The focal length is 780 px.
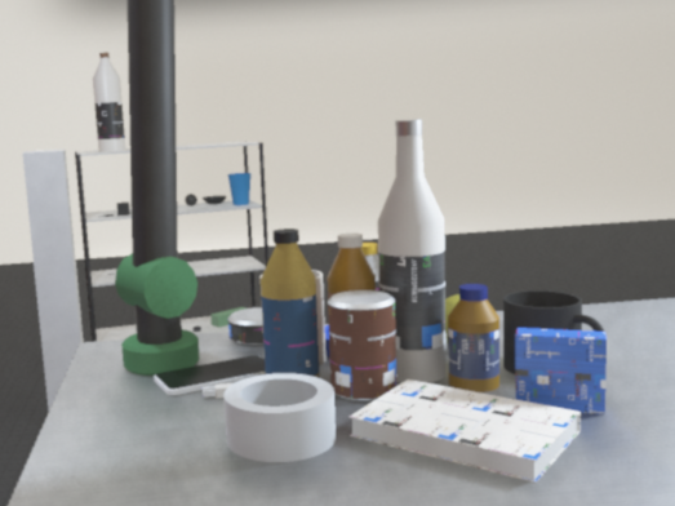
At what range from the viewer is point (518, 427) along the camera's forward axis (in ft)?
2.439

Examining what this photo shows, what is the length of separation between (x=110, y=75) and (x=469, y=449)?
2003 millimetres

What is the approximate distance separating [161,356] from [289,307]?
193 millimetres

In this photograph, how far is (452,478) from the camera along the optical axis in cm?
68.9

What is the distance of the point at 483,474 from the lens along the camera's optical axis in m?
0.696

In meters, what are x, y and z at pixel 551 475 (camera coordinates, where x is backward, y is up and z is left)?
(-0.694, -0.190, -0.181)

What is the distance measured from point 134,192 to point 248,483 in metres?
0.423

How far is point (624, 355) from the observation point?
100.8 cm

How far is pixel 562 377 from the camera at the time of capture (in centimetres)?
82.7

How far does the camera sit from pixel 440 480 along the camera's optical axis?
0.684m

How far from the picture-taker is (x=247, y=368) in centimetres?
95.7

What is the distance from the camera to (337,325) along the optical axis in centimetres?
85.7

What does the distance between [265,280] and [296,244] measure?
0.179ft

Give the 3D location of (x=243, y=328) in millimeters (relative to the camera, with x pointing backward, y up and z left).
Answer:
(-1070, -104, 131)

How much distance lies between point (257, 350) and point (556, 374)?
40.2 cm

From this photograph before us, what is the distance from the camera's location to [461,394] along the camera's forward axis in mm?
829

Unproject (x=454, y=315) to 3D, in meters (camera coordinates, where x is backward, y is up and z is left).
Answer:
(-0.891, -0.070, -0.129)
